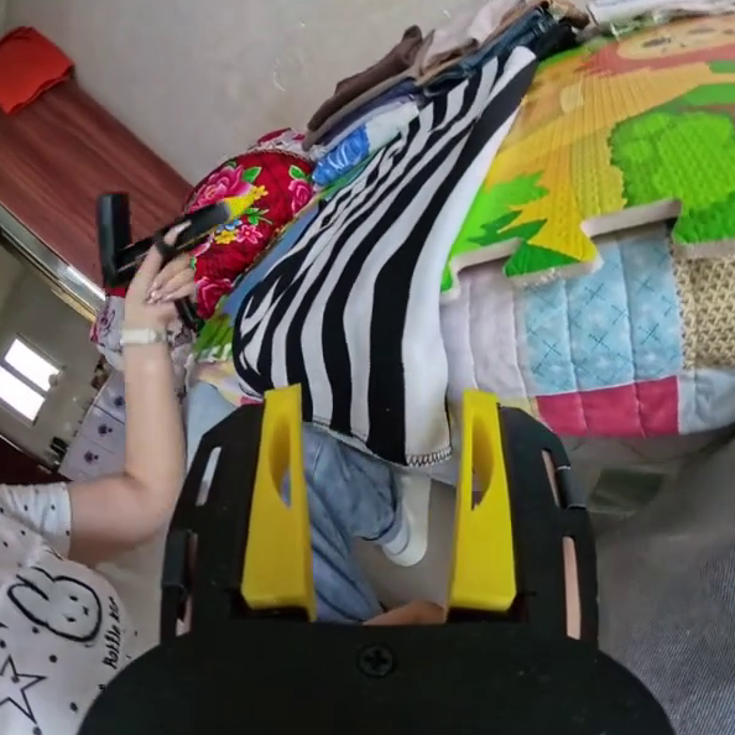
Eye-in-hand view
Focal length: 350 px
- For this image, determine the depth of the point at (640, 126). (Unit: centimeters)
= 16.2
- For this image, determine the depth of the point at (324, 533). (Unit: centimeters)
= 48.9
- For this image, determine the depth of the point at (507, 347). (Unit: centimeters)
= 21.3
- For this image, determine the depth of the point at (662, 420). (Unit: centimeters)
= 16.3
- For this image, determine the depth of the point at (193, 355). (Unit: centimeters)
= 80.1
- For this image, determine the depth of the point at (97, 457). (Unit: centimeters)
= 356.4
